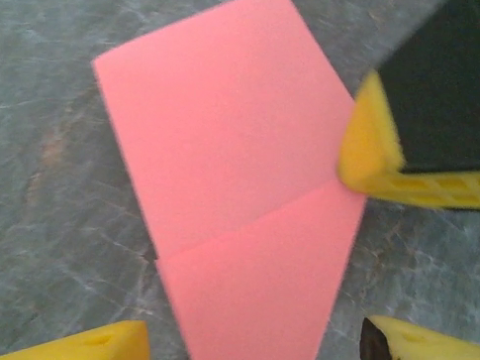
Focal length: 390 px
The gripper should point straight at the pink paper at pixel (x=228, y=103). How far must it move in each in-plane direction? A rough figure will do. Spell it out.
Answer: Left eleven millimetres, up thirty-two millimetres
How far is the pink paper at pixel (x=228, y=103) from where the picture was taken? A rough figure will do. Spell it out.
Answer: One hundred seventy-six millimetres
